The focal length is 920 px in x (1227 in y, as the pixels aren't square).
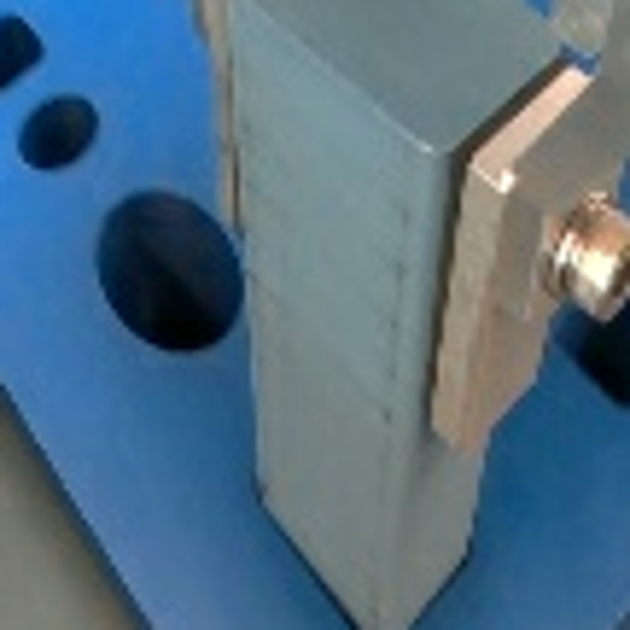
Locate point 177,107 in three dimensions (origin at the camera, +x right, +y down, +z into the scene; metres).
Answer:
(-0.039, -0.043, 0.265)

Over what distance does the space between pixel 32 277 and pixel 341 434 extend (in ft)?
0.38

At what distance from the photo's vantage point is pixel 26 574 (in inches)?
10.05

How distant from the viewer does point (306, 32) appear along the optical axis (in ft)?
0.41

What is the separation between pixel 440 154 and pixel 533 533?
102mm

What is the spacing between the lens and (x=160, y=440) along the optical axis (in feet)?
0.70

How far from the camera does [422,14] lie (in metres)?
0.12

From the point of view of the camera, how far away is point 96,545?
20.9cm

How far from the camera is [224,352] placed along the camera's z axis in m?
0.22

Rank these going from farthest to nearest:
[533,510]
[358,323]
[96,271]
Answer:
[96,271] → [533,510] → [358,323]

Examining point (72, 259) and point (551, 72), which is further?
point (72, 259)

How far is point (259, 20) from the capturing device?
12.7 centimetres

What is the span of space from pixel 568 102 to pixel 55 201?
173mm

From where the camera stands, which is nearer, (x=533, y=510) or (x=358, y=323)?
(x=358, y=323)

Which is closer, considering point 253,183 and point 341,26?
point 341,26

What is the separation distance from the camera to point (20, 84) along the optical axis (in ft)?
0.90

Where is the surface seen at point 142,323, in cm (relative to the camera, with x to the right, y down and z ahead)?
(-5.1, 0.2, 27.5)

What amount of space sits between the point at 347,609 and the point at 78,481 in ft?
0.22

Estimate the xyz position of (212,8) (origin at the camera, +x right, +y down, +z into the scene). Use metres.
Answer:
(-0.015, -0.033, 0.137)

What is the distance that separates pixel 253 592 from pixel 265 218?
73 millimetres

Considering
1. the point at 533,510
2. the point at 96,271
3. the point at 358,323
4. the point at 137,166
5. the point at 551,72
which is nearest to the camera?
the point at 551,72

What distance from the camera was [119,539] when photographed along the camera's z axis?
0.660 ft
